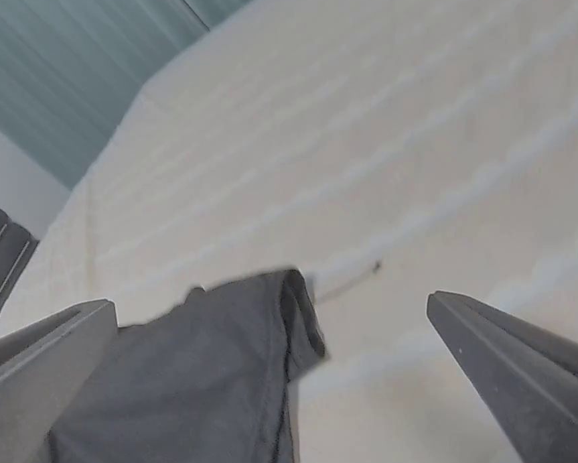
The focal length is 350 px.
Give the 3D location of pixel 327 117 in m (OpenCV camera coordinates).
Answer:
(0.042, -0.119, 0.357)

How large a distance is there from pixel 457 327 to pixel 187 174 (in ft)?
1.48

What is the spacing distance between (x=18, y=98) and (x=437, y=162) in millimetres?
2349

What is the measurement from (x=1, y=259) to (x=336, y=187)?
2.25 m

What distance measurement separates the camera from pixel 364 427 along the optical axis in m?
0.18

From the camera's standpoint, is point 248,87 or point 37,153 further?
point 37,153

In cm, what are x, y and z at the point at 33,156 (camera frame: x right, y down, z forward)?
(-175.0, -41.9, 199.4)

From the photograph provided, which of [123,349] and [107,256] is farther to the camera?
[107,256]

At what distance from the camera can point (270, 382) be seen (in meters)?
0.21

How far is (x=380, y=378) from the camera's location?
0.640 ft

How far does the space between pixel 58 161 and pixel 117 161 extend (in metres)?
1.71

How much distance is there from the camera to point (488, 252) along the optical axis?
192 mm

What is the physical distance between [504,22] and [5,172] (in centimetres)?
256.6

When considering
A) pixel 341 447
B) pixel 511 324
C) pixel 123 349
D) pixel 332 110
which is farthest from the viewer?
pixel 332 110

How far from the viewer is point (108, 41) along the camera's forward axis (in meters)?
1.41

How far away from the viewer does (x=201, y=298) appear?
278 mm

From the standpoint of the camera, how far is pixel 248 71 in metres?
0.58

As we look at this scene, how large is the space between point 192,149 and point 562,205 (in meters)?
0.48

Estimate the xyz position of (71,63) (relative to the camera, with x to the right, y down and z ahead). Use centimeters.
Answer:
(-117.7, -83.5, 149.5)

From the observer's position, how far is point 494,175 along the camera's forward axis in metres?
0.21

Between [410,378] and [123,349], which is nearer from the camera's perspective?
[410,378]

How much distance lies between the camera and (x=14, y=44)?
1377mm

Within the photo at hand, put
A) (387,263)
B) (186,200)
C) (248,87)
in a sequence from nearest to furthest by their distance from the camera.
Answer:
(387,263), (186,200), (248,87)
